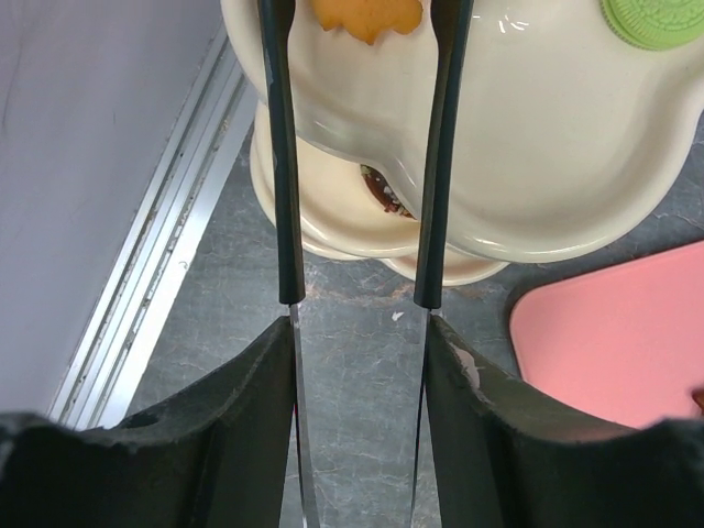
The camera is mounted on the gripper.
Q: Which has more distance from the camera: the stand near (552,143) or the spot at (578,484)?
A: stand near (552,143)
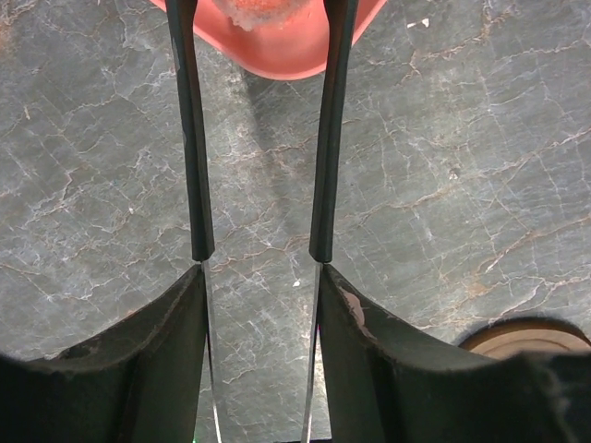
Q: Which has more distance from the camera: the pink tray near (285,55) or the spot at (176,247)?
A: spot at (176,247)
